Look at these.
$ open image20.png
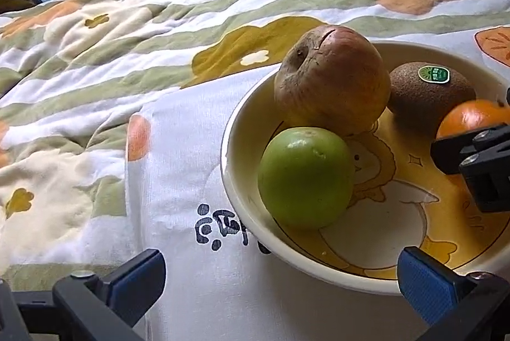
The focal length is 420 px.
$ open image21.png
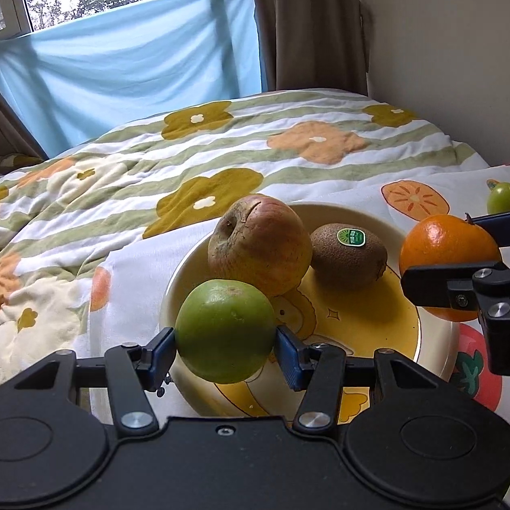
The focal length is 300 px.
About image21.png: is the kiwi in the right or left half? right
